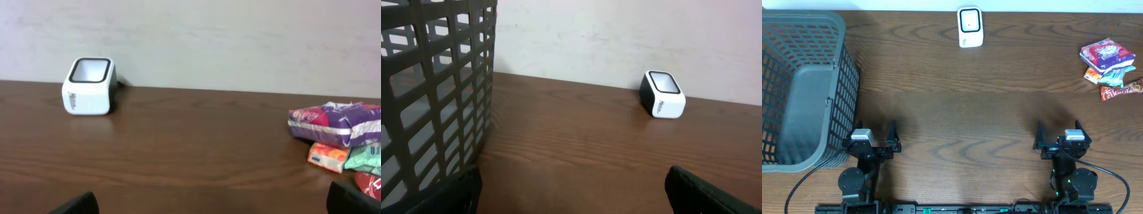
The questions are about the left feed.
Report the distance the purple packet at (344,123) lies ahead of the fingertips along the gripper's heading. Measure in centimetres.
23.4 cm
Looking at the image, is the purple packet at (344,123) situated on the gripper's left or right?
right
